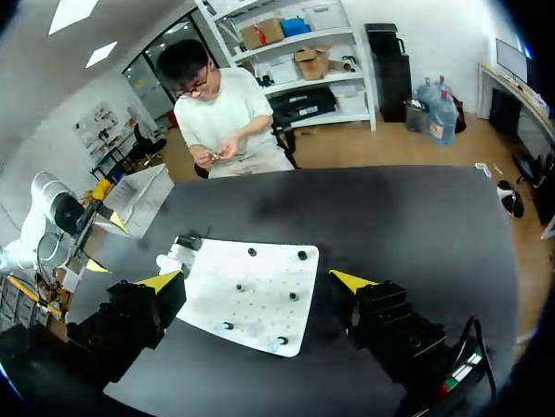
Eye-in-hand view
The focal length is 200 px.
Given the surface at column 307, row 305 and the surface at column 251, row 109, the farther one from the lens is the surface at column 251, row 109.
The surface at column 307, row 305 and the surface at column 270, row 305 sit about 5.1 cm from each other.
The estimated depth of the surface at column 270, row 305 from the camera is 24.4 cm.
The direct distance between the surface at column 376, row 175 and the surface at column 220, row 114 works out to 77.4 cm.
The camera is separated from the surface at column 376, row 175 by 33.4 cm.
Given the surface at column 338, row 121 and the surface at column 220, row 114, the farther one from the lens is the surface at column 338, row 121.
